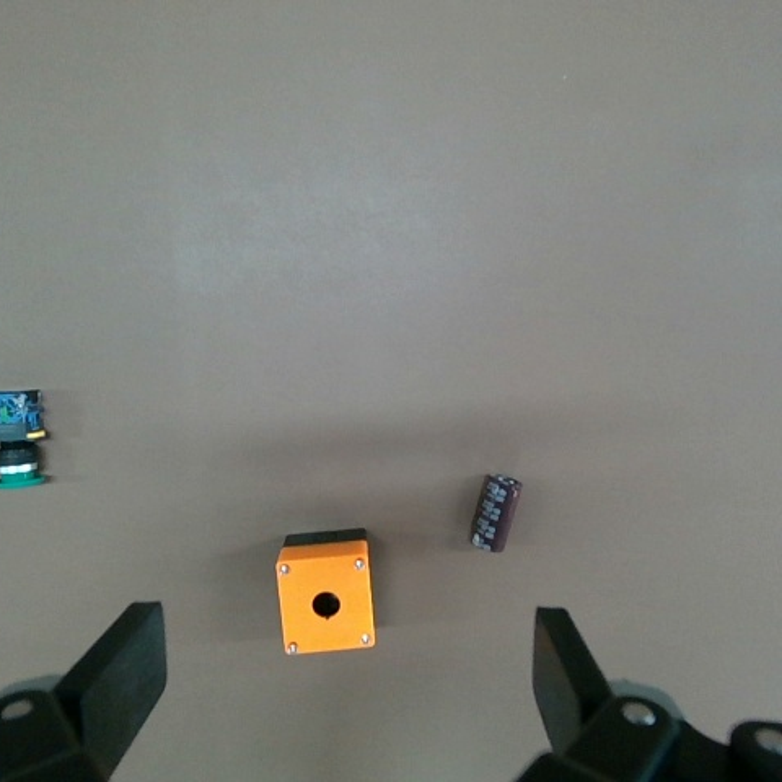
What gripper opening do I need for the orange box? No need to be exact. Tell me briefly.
About 7 centimeters.
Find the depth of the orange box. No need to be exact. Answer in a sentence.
That's 49 centimeters.
